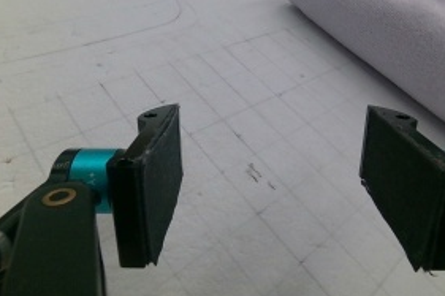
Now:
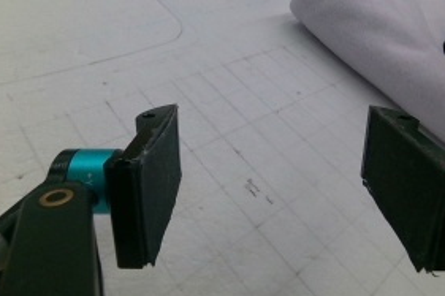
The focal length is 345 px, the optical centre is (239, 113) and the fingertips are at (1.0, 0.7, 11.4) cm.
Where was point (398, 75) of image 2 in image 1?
[402, 60]
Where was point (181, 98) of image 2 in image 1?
[179, 81]
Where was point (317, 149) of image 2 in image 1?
[322, 133]
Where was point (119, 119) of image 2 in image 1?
[114, 102]
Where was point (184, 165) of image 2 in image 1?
[183, 151]
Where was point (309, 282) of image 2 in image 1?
[314, 271]
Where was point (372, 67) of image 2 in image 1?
[377, 50]
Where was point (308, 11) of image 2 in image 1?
out of view
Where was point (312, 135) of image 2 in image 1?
[317, 119]
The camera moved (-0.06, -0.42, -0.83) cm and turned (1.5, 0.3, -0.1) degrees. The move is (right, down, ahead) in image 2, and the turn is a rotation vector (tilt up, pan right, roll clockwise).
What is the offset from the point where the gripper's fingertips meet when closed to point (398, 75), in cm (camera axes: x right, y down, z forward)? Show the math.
Same point in image 1: (402, 60)
Lens distortion: small
With the camera's turn undone = (402, 60) rotated by (-1.5, -0.3, 0.1) degrees = (399, 70)
Parallax in y = 70 − 75 = -5 px, too small to triangulate
Estimated depth ≈ 21.9 cm
Right of the camera = (x − centre x) × depth / focal length = (398 − 239) × 21.9 / 345 = 10.1 cm
Down from the camera = (y − centre y) × depth / focal length = (75 − 113) × 21.9 / 345 = -2.4 cm
From the fingertips = (right, down, depth) − fingertips = (10.1, -2.4, 21.9) − (1.0, 0.7, 11.4) = (9.1, -3.1, 10.5) cm
Between the fingers? no
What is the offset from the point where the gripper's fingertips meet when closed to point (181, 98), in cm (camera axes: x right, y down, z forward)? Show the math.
Same point in image 1: (179, 81)
Lens distortion: small
With the camera's turn undone = (179, 81) rotated by (-1.5, -0.3, 0.1) degrees = (177, 90)
Parallax in y = 90 − 98 = -8 px, too small to triangulate
Estimated depth ≈ 19.0 cm
Right of the camera = (x − centre x) × depth / focal length = (181 − 239) × 19.0 / 345 = -3.2 cm
Down from the camera = (y − centre y) × depth / focal length = (98 − 113) × 19.0 / 345 = -0.8 cm
From the fingertips = (right, down, depth) − fingertips = (-3.2, -0.8, 19.0) − (1.0, 0.7, 11.4) = (-4.2, -1.5, 7.6) cm
Between the fingers? no
